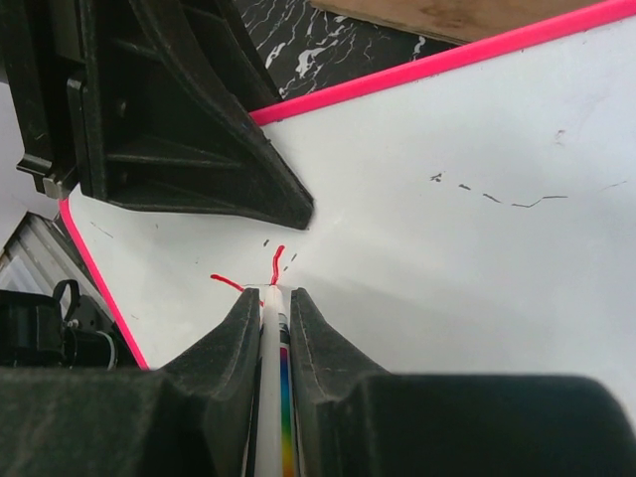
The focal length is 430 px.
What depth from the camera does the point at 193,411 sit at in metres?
0.042

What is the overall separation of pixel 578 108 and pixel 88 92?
152 mm

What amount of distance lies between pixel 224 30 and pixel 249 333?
11.1 cm

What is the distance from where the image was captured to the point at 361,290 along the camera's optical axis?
193mm

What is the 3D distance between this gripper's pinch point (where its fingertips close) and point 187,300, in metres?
0.088

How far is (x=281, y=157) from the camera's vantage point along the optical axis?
17.2 centimetres

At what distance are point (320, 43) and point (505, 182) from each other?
0.409 m

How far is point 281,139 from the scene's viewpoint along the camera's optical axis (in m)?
0.169

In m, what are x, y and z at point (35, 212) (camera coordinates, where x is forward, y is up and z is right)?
(0.639, 0.042, -0.445)

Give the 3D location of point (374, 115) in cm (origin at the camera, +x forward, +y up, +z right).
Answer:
(15.7, 4.4, 2.0)

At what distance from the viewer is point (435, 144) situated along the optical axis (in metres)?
0.157

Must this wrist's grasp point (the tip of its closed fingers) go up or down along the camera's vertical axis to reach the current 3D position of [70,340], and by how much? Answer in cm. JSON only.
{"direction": "down", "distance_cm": 8.1}

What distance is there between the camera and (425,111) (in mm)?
153

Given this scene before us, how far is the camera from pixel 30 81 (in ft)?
0.397

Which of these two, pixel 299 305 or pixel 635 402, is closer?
pixel 299 305

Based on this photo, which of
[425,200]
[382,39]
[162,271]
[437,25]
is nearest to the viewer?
[425,200]

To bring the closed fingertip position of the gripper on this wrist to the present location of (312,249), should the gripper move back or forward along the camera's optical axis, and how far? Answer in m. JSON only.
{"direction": "forward", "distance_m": 0.043}

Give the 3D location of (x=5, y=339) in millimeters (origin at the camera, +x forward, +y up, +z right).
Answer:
(339, -85, -264)

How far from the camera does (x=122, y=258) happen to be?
8.70 inches

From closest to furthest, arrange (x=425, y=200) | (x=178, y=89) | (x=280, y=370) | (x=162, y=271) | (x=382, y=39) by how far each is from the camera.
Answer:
(x=280, y=370) < (x=178, y=89) < (x=425, y=200) < (x=162, y=271) < (x=382, y=39)

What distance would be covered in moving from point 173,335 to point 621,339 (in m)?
0.204

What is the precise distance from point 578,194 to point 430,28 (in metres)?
0.339

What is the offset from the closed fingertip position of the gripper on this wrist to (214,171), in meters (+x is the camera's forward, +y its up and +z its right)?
(0.015, 0.045, -0.019)

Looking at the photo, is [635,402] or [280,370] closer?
[280,370]

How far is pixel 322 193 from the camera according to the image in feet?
0.578

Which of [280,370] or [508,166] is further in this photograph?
[508,166]

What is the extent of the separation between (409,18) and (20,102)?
414 mm
